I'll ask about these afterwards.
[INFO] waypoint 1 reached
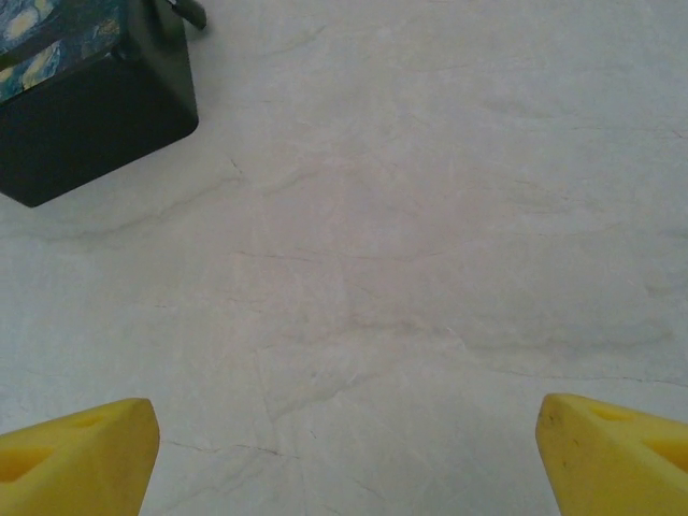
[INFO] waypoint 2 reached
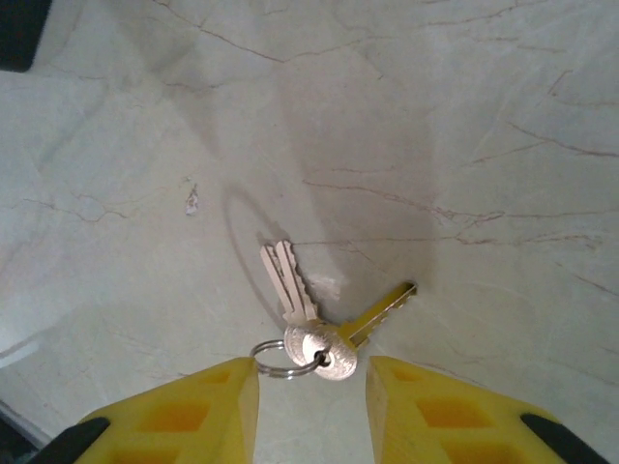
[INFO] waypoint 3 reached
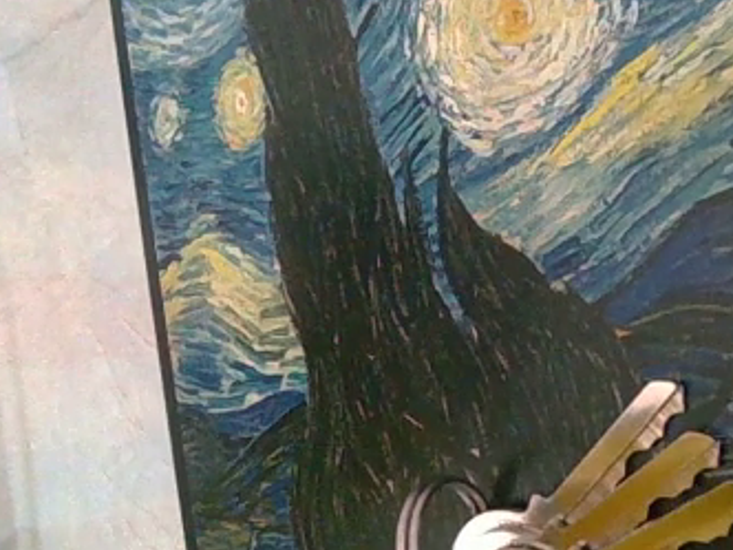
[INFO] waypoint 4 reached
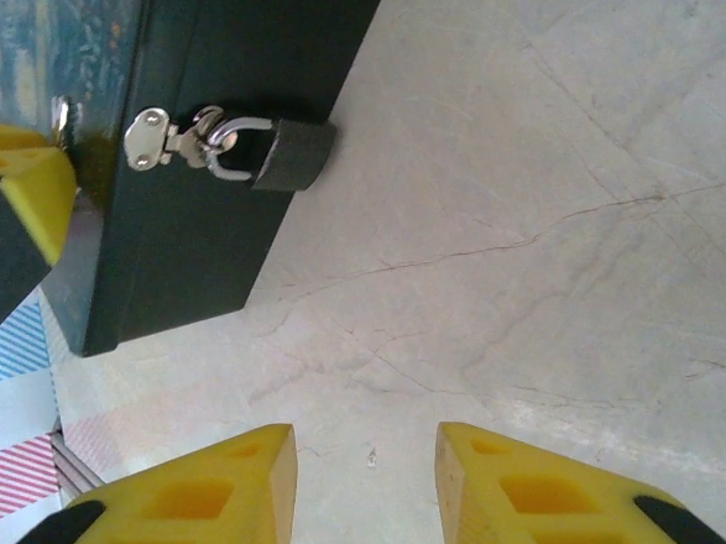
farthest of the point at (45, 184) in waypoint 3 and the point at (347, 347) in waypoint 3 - The point at (45, 184) in waypoint 3.
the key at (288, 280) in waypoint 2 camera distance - 11.4 cm.
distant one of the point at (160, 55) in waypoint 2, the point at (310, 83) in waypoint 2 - The point at (160, 55) in waypoint 2.
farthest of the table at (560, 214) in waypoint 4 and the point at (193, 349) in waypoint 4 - The point at (193, 349) in waypoint 4.
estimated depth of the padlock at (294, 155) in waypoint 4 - 18.7 cm.
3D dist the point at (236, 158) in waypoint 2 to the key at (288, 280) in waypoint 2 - 4.0 cm.
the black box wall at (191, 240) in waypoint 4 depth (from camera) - 20.2 cm.
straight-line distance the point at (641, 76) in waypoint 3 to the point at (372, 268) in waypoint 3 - 4.7 cm.
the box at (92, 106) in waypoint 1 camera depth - 29.2 cm.
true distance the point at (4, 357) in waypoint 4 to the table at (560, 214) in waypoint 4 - 68.7 cm.
